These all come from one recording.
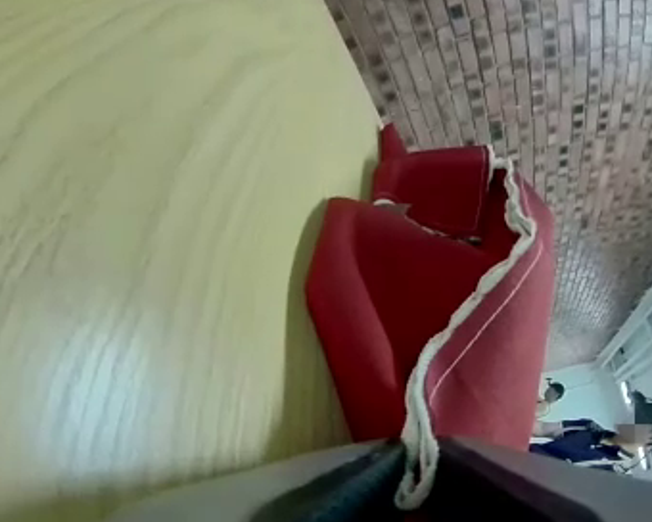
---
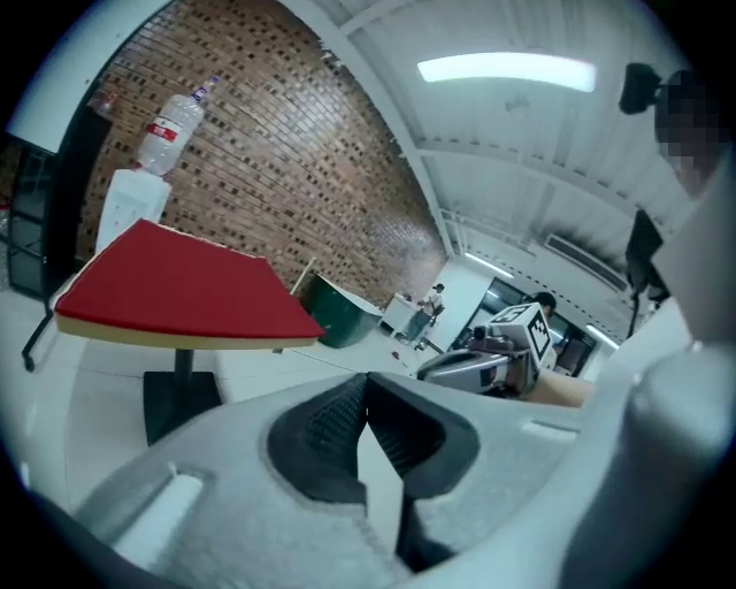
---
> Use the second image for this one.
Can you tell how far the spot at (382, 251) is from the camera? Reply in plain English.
The z-distance from the camera to the spot at (382, 251) is 255 cm.
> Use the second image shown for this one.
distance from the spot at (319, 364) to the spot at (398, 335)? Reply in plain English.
Going straight from the spot at (319, 364) to the spot at (398, 335) covers 222 cm.
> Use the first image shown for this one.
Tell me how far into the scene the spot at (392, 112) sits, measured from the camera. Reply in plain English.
The spot at (392, 112) has a depth from the camera of 105 cm.
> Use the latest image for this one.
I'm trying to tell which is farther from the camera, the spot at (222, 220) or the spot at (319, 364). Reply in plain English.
Between the spot at (222, 220) and the spot at (319, 364), the greater distance from the camera belongs to the spot at (319, 364).
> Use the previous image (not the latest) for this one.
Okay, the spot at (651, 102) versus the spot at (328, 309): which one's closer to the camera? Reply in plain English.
When the spot at (651, 102) and the spot at (328, 309) are compared by distance to the camera, the closer is the spot at (328, 309).
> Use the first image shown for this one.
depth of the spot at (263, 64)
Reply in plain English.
The spot at (263, 64) sits 17 cm from the camera.
